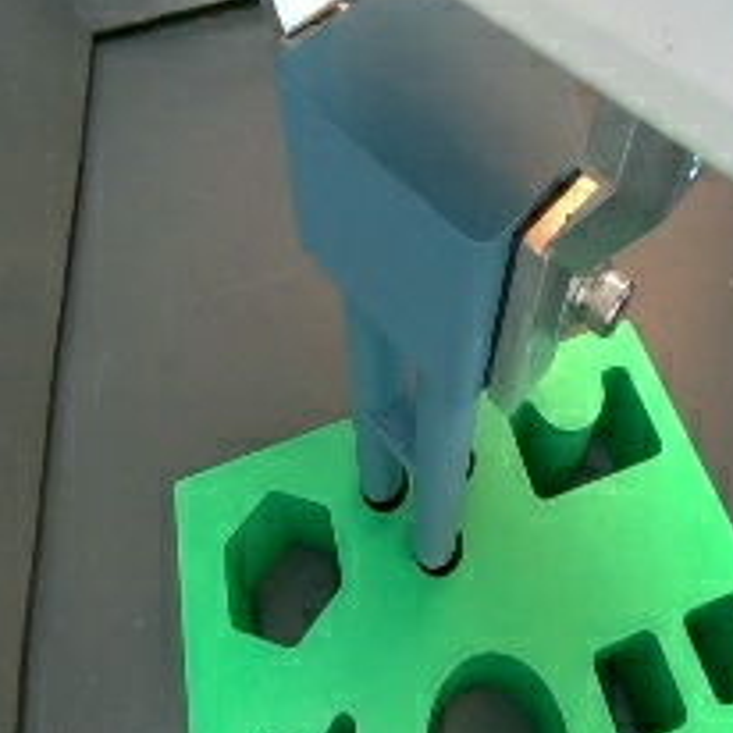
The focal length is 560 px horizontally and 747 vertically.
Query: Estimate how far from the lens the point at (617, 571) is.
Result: 22.5cm
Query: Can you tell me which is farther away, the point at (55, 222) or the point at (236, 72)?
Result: the point at (236, 72)
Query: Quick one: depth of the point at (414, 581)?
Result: 23.0cm
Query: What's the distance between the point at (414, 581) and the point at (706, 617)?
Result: 12.4cm
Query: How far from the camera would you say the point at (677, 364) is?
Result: 32.0cm
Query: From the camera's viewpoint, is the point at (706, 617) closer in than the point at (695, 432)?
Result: yes
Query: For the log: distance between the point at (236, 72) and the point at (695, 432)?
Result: 40.0cm
